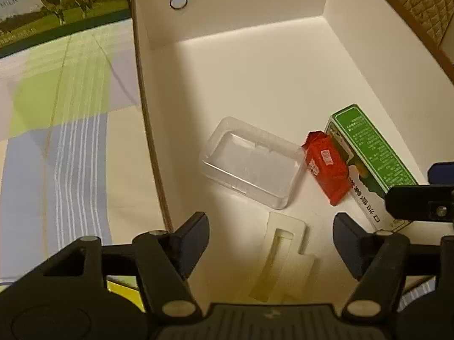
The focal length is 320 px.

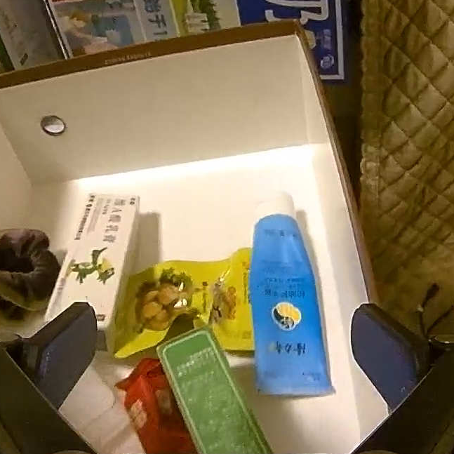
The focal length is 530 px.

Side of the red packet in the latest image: left.
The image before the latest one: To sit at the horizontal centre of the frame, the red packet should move left.
